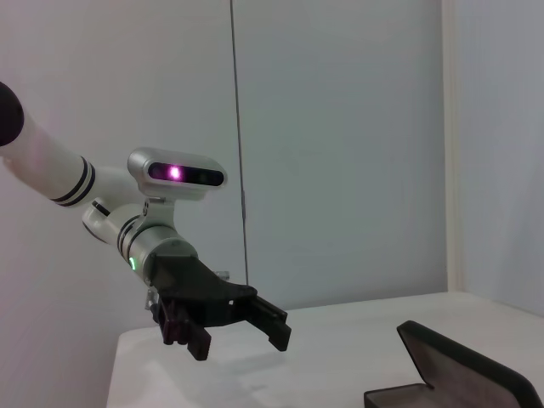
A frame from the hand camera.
<question>Please report the distance between the lens and the point at (518, 157). [cm]</question>
<answer>79.9 centimeters</answer>
<question>how far away is the point at (314, 58) from the camera in this shot
[cm]</question>
<answer>85.3 centimeters</answer>
<question>Compute the norm of the vector from the point at (325, 14) to the point at (393, 326). [cm]</question>
<answer>50.9 centimeters</answer>
<question>camera to the point at (80, 91) distance pls
[cm]</question>
<answer>74.8 centimeters</answer>
<question>How far is the point at (393, 326) from me, looking through this camera in cm?</question>
<answer>77.1 centimeters</answer>
